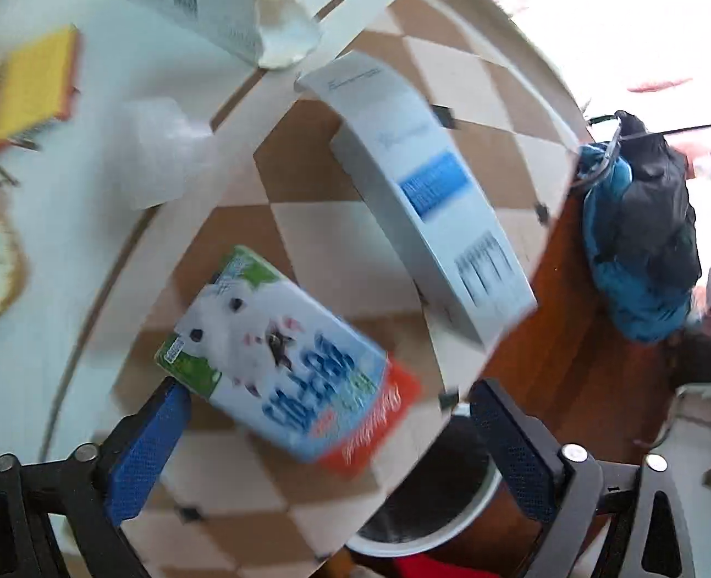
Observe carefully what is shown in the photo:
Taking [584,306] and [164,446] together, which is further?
[584,306]

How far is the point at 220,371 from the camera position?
10.3cm

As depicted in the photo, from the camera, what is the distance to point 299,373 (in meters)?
0.111

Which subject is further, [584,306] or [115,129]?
[584,306]

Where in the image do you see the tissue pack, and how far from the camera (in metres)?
[276, 356], 0.108 metres

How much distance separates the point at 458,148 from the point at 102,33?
0.202 m

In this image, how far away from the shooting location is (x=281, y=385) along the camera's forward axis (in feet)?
0.358

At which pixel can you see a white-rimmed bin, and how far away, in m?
(442, 503), 0.451 m

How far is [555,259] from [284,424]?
0.861m

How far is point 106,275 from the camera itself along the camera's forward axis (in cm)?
11.6

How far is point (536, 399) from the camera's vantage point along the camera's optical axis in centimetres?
79.4

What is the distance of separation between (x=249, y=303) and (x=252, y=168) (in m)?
0.063

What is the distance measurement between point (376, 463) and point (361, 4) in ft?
0.816

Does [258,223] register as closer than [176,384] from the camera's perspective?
No

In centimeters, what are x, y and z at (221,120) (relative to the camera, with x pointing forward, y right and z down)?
(12.7, -5.7, -7.4)

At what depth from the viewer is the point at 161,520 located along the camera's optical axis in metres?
0.128

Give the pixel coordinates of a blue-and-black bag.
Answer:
(640,235)

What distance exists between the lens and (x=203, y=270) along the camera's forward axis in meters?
0.130

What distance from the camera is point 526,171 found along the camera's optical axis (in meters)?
0.177

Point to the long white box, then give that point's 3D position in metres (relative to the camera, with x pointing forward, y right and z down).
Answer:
[431, 201], at (0.120, 0.028, -0.032)

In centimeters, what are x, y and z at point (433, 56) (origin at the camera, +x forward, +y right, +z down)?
(15.4, 4.6, -12.9)
